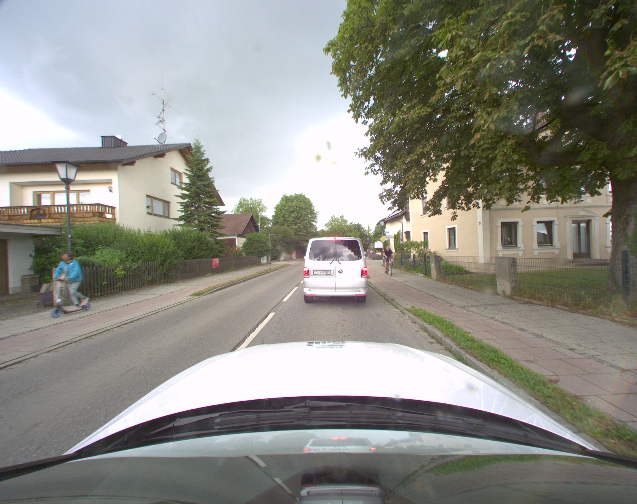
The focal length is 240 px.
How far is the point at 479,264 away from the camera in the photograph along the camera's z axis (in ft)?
43.0

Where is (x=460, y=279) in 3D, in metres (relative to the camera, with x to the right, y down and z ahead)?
(5.73, 1.18, 9.92)

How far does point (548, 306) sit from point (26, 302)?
50.4 ft

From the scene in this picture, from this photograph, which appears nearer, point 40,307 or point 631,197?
point 631,197

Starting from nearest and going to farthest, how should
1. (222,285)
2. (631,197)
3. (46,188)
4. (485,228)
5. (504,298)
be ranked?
1. (631,197)
2. (504,298)
3. (222,285)
4. (485,228)
5. (46,188)

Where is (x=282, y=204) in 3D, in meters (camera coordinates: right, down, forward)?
(-8.76, -10.01, 52.09)

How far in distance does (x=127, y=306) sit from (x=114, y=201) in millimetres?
10535

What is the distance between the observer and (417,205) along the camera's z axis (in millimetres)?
20689

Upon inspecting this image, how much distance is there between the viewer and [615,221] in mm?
5218

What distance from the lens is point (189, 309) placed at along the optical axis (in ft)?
21.7

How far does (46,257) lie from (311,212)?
45431 mm

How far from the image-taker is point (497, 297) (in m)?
6.64

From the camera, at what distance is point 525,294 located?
6145 millimetres

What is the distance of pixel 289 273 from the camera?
17.4 meters

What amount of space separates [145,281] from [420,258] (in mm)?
14448

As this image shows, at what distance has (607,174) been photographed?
4.96m

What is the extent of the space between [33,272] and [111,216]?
452 cm

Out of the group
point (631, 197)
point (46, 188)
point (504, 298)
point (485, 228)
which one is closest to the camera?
point (631, 197)

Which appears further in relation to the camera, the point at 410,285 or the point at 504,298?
the point at 410,285

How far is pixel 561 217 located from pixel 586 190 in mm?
10524

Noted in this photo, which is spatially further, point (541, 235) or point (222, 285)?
point (541, 235)

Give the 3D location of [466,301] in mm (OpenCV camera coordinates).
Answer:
(3907, 1362, 6504)

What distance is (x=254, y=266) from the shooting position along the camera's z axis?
24.2 meters
